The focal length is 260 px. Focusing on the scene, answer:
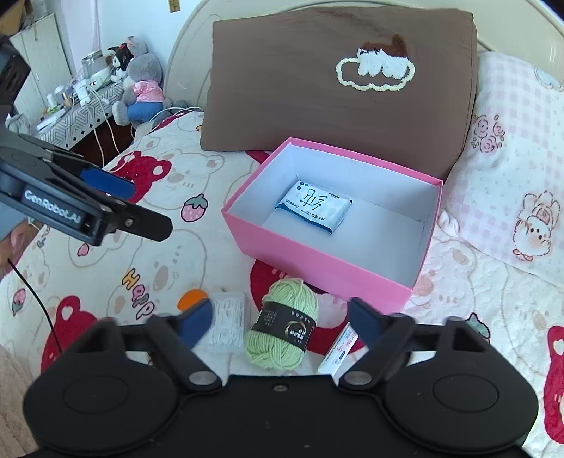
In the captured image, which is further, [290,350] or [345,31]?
[345,31]

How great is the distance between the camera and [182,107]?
3.066ft

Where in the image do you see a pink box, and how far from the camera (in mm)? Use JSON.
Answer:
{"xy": [317, 261], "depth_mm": 326}

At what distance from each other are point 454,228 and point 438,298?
136 mm

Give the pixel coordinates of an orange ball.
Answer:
(190, 296)

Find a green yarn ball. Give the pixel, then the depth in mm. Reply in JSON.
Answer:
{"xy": [284, 326], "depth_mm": 303}

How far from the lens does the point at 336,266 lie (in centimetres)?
31.3

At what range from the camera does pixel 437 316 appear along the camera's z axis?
1.106 feet

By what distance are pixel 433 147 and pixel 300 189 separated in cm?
27.2

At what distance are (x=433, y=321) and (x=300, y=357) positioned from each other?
8.27 inches

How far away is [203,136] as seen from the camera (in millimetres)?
644

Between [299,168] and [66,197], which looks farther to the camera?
[299,168]

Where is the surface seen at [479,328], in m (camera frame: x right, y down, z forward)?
(0.311, 0.132, 0.304)

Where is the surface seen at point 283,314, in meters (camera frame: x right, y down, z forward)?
(0.005, 0.085, 0.311)

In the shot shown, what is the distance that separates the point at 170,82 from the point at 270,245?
986mm

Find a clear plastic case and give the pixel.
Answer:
[227,324]

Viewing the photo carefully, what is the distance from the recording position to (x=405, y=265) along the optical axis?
394 mm

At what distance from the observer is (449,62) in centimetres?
29.4

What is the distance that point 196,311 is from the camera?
114 mm

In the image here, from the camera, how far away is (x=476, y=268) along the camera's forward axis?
1.184 ft

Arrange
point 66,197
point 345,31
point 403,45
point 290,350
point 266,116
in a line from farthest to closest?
point 266,116
point 345,31
point 403,45
point 290,350
point 66,197

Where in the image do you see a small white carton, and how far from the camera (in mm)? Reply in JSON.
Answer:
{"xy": [340, 349], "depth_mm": 305}
